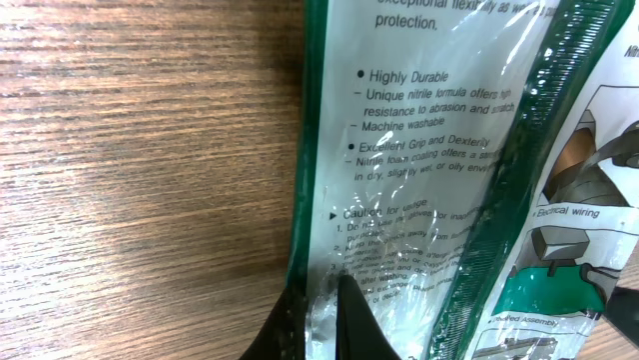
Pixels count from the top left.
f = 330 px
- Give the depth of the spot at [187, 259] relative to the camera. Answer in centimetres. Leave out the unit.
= 8.1
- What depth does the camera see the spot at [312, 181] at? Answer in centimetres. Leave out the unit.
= 7.8
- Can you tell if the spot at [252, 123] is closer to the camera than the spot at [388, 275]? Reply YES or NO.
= YES
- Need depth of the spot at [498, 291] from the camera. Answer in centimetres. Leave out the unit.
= 11.1
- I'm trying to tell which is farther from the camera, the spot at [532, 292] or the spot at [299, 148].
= spot at [532, 292]
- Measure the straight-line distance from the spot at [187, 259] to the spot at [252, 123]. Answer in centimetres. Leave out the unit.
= 3.8
